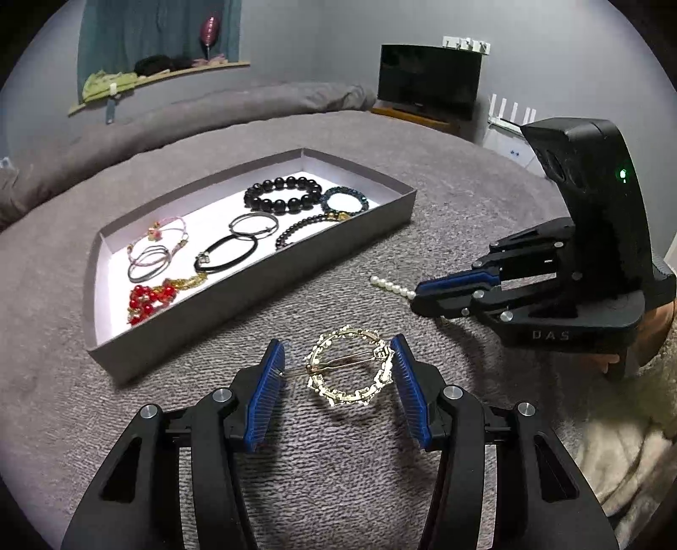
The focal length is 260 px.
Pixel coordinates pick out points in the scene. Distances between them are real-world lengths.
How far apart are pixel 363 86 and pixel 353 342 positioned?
1.153m

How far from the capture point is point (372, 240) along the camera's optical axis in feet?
0.723

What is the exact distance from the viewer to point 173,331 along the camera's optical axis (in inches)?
4.98

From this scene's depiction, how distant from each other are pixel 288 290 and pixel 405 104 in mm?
1714

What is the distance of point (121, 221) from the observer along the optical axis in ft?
0.681

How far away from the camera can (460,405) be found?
2.66 inches

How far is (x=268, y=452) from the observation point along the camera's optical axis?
0.321ft

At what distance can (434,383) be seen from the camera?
0.270 feet

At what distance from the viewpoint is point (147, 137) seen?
1.669 ft

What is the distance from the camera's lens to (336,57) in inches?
67.46

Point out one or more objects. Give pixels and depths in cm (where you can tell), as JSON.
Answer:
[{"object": "cream blanket", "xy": [626, 457]}, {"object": "pearl hair pin", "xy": [392, 288], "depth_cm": 17.8}, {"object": "gold ring-shaped hair clip", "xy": [347, 366]}, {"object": "grey box tray", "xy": [262, 292], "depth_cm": 16.4}, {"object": "dark screen", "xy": [430, 81], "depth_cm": 115.4}]

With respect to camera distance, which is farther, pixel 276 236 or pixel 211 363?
pixel 276 236

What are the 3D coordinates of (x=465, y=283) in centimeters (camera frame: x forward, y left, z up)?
(15.3, -8.1, -0.2)

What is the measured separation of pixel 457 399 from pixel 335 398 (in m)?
0.060

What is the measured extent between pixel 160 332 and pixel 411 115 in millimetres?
1597

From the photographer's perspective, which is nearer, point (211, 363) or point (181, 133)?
point (211, 363)

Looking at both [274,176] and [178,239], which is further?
[274,176]

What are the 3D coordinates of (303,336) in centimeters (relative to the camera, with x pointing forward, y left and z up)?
(15.0, 2.1, -3.4)
